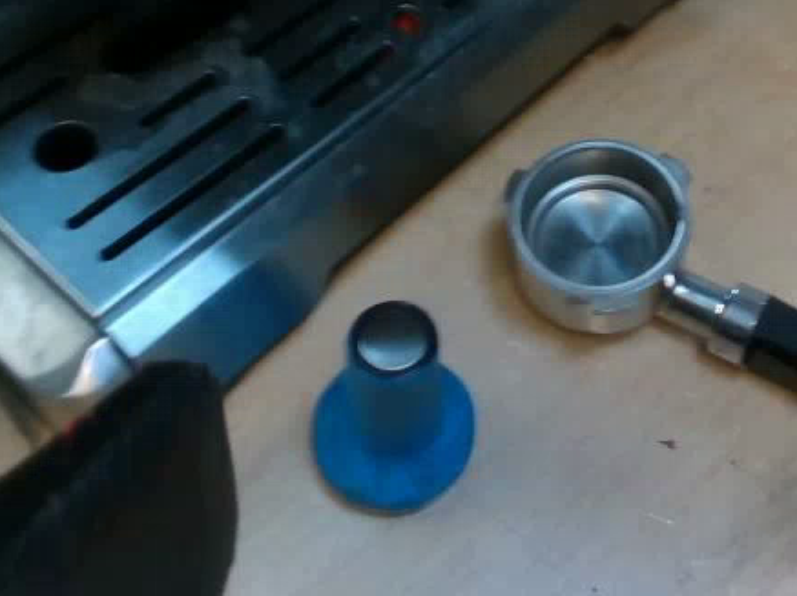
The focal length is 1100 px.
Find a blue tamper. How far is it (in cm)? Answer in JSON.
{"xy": [394, 418], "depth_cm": 31.1}
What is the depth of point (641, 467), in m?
0.354
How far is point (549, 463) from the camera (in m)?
0.352
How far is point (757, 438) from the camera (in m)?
0.364
